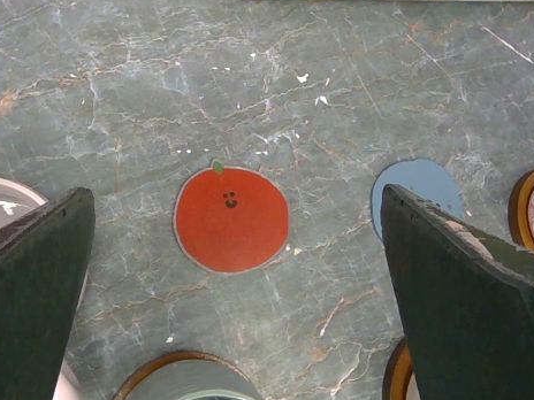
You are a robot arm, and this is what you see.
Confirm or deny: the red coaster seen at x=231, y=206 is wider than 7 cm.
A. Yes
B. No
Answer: A. Yes
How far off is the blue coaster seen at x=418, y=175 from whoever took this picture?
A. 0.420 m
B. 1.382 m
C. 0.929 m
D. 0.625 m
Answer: A. 0.420 m
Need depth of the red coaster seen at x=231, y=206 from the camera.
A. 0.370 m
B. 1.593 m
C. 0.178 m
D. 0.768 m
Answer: A. 0.370 m
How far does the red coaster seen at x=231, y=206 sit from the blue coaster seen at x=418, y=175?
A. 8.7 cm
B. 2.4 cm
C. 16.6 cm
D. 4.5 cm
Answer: C. 16.6 cm
